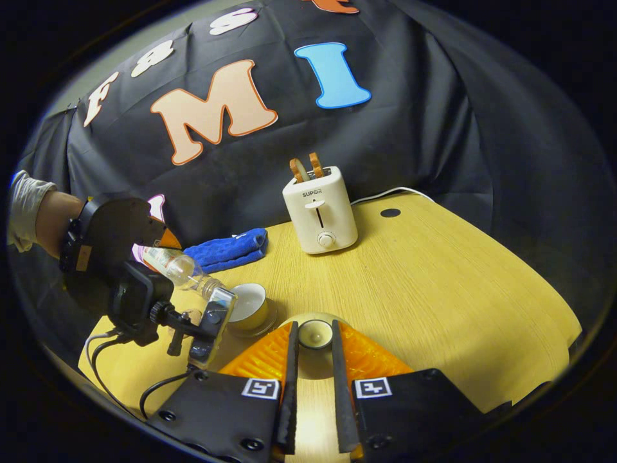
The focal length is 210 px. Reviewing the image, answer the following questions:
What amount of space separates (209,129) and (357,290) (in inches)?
25.74

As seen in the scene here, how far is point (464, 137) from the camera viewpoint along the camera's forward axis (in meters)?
0.440

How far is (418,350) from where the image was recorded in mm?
160

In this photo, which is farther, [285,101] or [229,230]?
[229,230]

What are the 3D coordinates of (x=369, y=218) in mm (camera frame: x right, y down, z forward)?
(159, -38, 516)

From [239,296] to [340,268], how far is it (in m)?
0.182

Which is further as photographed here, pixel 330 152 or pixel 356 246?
pixel 330 152

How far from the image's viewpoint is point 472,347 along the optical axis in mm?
128

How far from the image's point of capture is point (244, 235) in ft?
1.999

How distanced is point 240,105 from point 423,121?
553mm

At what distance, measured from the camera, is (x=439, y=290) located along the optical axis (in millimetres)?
228

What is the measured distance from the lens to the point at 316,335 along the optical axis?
12.5cm

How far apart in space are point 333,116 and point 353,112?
6.0 cm

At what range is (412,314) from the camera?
0.211 m

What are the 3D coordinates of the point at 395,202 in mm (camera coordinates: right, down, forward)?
(258, -100, 568)

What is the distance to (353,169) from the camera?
57.3cm

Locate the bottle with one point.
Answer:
(182, 270)

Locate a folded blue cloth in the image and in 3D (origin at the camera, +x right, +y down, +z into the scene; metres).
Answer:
(229, 251), at (-0.209, 0.057, 0.511)

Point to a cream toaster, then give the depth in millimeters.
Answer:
(319, 209), 373 millimeters

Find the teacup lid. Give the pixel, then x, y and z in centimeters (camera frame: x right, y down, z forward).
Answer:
(315, 334), at (0.4, 8.0, 12.6)

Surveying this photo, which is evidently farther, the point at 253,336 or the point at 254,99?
the point at 254,99
